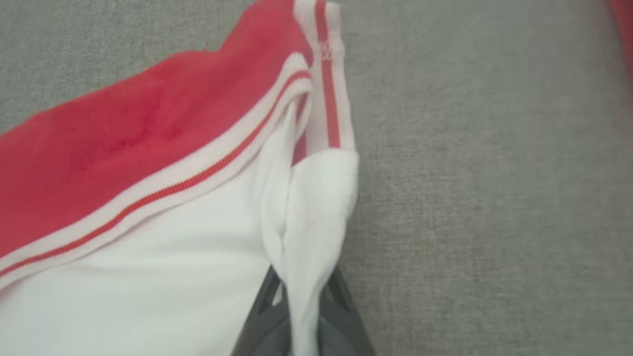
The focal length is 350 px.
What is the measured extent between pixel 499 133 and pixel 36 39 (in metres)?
0.206

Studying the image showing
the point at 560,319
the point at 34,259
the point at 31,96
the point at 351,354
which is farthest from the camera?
the point at 31,96

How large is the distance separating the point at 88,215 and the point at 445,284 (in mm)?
119

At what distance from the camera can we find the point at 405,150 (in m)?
0.116

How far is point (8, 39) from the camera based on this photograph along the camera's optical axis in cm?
17.4

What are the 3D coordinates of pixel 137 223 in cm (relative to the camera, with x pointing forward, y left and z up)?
(11.3, 6.0, -1.5)

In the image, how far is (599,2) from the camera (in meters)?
0.125

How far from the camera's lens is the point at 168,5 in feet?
0.523

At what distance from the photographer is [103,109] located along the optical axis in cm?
12.8

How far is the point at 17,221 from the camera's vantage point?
122 mm

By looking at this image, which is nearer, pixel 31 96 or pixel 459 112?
pixel 459 112

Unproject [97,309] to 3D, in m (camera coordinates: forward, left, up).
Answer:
(0.106, 0.072, -0.042)

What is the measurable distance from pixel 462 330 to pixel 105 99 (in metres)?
0.143

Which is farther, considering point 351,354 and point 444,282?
point 444,282

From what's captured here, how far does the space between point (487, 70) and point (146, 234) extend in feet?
0.404

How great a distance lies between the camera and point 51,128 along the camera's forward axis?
12.7 centimetres

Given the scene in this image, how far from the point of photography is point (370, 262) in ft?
0.343

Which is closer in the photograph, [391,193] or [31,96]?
[391,193]

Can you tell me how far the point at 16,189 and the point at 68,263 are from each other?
3.9cm

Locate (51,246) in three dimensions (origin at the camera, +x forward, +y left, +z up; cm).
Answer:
(11.5, 9.3, -2.4)

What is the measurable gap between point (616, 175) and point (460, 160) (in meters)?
0.043

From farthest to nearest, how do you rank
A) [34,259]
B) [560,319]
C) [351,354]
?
[34,259] → [560,319] → [351,354]

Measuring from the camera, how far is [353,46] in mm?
134
